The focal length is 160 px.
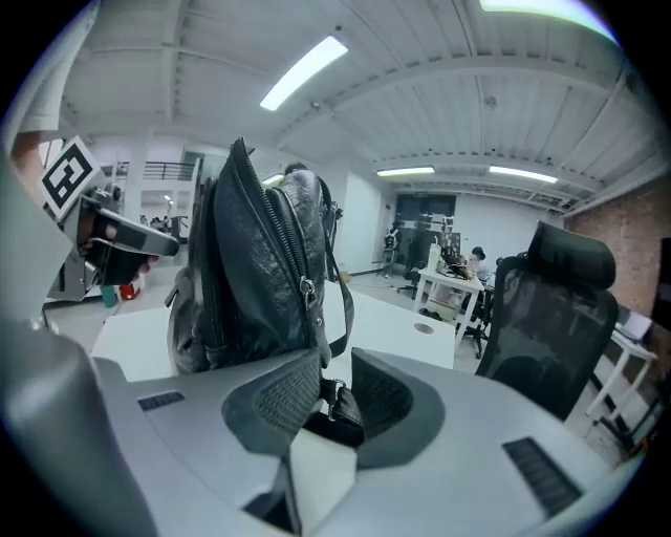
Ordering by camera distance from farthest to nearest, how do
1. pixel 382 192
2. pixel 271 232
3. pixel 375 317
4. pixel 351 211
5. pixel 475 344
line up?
pixel 382 192
pixel 351 211
pixel 475 344
pixel 375 317
pixel 271 232

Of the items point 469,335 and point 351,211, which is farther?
point 351,211

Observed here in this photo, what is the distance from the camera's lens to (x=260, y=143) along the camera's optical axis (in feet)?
7.518

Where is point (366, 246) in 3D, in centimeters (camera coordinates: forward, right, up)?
(391.3, 79.1, 66.2)

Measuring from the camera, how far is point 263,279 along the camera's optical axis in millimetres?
98

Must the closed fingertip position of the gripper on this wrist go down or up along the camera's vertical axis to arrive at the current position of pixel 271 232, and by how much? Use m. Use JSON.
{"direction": "up", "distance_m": 0.079}

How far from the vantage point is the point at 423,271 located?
1422 millimetres

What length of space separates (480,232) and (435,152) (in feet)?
7.346

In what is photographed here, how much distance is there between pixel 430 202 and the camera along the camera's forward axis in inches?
145.83

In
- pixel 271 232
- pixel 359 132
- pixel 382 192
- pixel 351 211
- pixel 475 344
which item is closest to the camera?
pixel 271 232

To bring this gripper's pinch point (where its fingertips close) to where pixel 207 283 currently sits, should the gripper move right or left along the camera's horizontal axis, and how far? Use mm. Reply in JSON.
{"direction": "left", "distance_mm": 91}

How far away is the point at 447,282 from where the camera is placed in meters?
1.228

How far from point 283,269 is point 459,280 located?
5.292 ft

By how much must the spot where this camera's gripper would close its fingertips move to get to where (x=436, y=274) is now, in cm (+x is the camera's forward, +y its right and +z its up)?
(123.6, 96.6, 4.3)

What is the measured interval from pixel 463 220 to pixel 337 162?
3379 millimetres

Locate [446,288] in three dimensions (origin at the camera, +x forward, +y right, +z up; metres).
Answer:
(2.055, 1.643, -0.233)

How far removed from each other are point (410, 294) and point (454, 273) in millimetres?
1819

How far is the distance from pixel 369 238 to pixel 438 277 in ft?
9.137

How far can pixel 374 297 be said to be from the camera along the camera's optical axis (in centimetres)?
272.6

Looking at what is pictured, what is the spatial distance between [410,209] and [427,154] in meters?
1.836

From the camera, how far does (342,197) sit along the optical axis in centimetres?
303.4

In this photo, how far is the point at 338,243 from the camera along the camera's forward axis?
320.4 cm

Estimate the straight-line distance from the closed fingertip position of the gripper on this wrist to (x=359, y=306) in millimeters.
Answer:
430

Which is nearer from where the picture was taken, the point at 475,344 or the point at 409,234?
the point at 475,344

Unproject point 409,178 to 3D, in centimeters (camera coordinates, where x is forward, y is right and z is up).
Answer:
(337.9, 184.9, 235.3)

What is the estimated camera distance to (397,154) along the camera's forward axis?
8.713ft

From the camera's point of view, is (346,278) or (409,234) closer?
(346,278)
